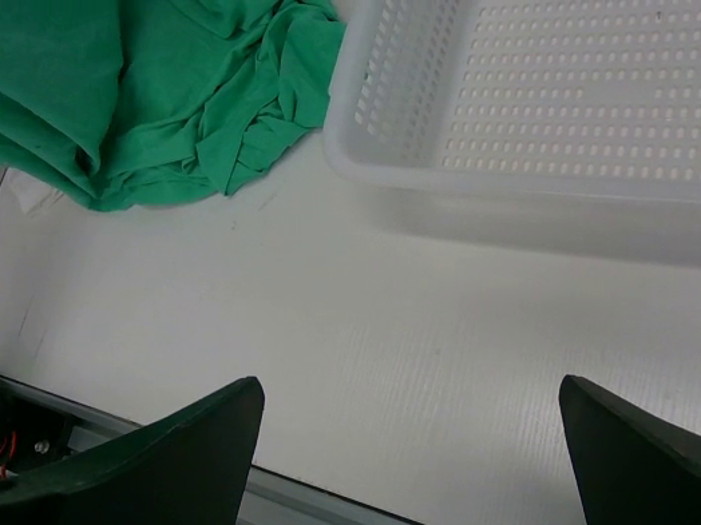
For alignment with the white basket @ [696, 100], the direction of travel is right.
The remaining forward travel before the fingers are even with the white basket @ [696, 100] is 277 mm.
